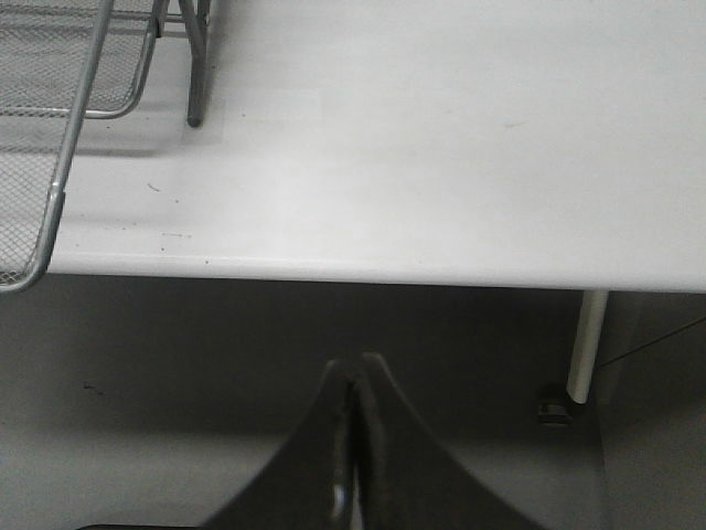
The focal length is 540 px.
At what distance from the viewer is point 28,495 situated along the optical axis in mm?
1001

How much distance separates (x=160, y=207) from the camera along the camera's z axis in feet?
1.273

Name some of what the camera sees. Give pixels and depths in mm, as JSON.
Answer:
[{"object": "bench", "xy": [441, 145], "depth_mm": 412}]

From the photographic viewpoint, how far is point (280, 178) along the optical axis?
0.399 meters

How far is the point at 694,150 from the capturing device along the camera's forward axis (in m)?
0.414

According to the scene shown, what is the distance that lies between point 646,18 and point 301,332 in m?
0.770

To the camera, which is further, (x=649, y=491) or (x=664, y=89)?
(x=649, y=491)

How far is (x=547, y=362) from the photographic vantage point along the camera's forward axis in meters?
1.050

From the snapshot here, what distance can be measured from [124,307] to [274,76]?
0.770m

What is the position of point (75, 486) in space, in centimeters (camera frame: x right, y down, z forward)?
(-50.4, 43.0, 100.8)

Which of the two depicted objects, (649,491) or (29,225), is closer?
(29,225)

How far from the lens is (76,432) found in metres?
1.040

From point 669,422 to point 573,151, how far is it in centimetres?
46.1

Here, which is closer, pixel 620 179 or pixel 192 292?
pixel 620 179

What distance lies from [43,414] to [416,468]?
1.183 m

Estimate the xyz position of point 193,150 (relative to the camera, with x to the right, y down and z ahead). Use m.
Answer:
(-0.116, -0.076, 0.406)

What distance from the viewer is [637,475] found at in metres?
0.798

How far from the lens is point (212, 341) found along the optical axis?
1090 millimetres
